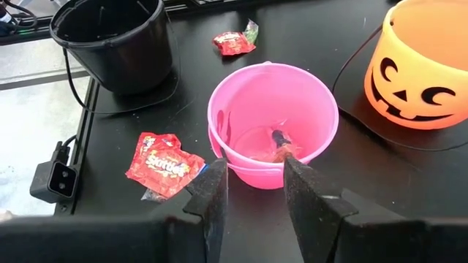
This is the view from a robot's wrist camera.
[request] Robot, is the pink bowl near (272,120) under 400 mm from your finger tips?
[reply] yes
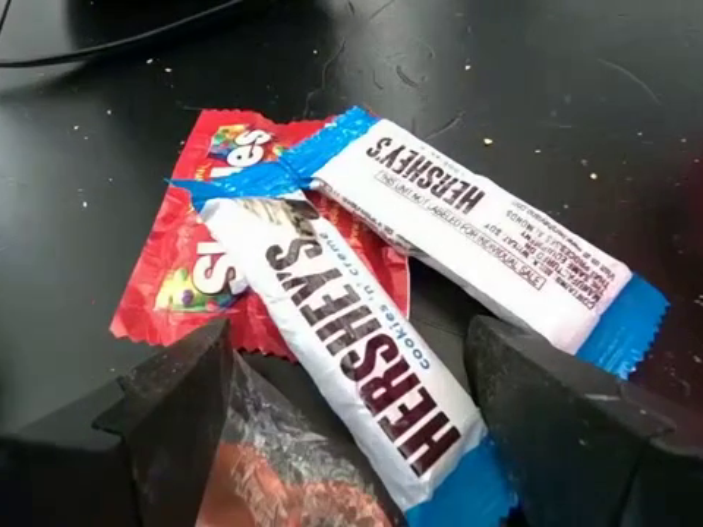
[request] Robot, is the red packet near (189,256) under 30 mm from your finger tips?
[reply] no
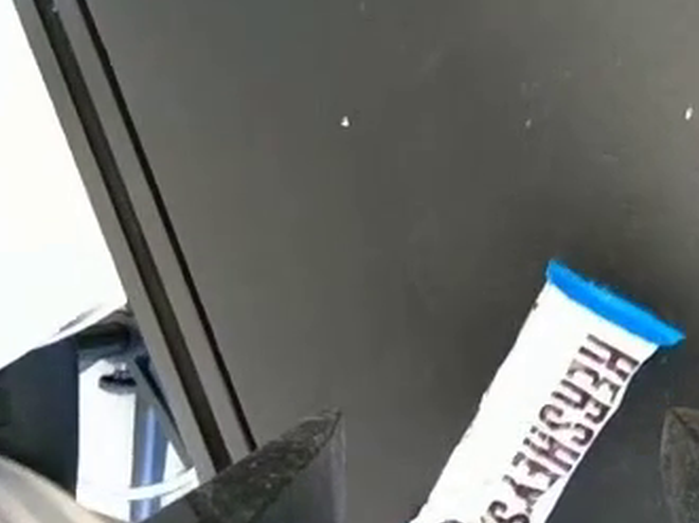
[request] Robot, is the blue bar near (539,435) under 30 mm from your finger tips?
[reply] no
